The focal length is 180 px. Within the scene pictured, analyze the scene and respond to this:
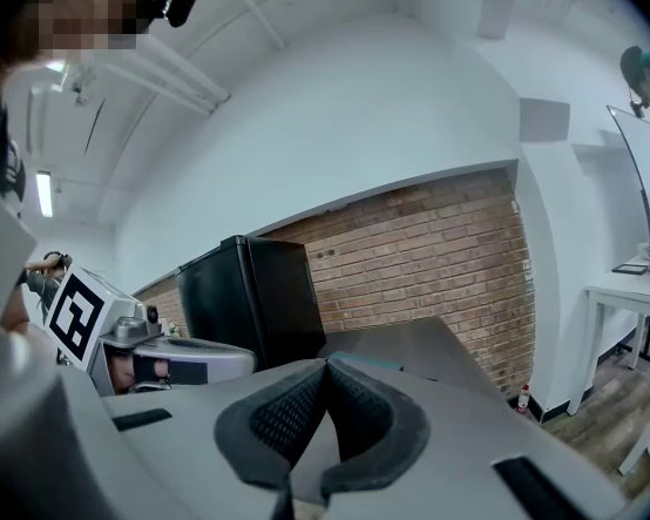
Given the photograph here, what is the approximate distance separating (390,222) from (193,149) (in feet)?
6.007

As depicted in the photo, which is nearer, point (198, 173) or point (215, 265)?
point (215, 265)

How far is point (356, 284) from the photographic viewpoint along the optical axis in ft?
3.053

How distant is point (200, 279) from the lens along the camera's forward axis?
0.509 m

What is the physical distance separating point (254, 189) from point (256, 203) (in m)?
0.098

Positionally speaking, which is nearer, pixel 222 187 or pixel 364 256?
pixel 364 256

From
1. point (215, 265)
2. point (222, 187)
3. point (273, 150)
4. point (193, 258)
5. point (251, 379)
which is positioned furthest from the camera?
point (193, 258)

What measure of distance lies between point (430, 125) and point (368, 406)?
106.9 cm

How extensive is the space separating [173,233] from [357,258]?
1.667 m

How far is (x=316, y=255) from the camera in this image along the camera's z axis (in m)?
1.015

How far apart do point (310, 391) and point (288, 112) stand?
1.352 m

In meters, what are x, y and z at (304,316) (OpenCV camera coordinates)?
(-0.079, 0.214, 0.651)

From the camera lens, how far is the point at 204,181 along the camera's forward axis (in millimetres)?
1201

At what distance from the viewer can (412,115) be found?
0.701 m

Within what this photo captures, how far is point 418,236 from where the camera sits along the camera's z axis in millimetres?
824

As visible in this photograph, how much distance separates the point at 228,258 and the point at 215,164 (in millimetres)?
1163

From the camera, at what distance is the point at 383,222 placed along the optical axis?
888mm

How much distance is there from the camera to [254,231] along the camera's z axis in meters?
1.013

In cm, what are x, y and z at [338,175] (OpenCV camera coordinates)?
(6.4, -41.7, 83.0)

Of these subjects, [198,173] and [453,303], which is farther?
[198,173]

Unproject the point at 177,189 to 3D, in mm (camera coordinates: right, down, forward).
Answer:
(-1397, -682, 1363)

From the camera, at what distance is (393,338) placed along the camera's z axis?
0.680 meters

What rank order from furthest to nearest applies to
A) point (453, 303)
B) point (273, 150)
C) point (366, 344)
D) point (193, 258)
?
point (193, 258) > point (273, 150) > point (453, 303) > point (366, 344)
